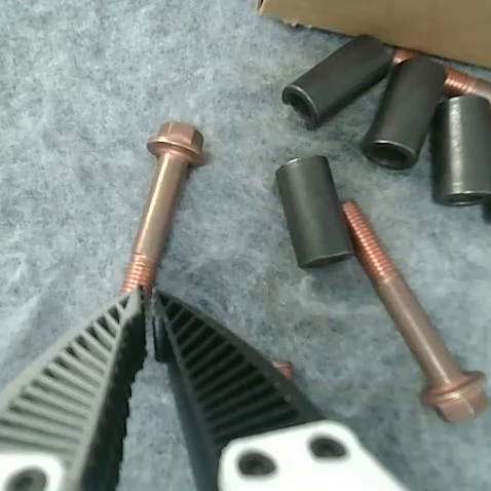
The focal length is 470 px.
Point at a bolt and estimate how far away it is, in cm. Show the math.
Position in the image: (159, 211)
Opposite edges: (150, 294), (180, 123)
Size in pixels = sqrt((180 - 150)**2 + (294 - 123)**2) = 174 px
Real size ~ 5.3 cm
Depth = focal length * real size / size in pixels = 470 * 5.3 / 174 = 14.3 cm
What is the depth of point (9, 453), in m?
0.074
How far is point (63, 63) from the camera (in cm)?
15.4
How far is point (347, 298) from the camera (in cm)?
14.4
